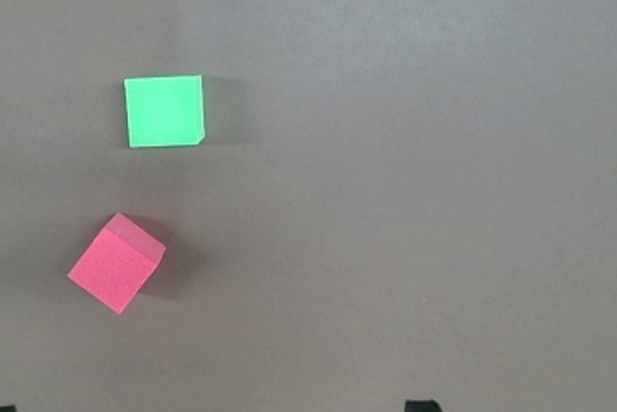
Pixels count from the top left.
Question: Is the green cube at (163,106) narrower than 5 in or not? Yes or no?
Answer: yes

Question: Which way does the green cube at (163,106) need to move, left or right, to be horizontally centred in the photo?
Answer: right

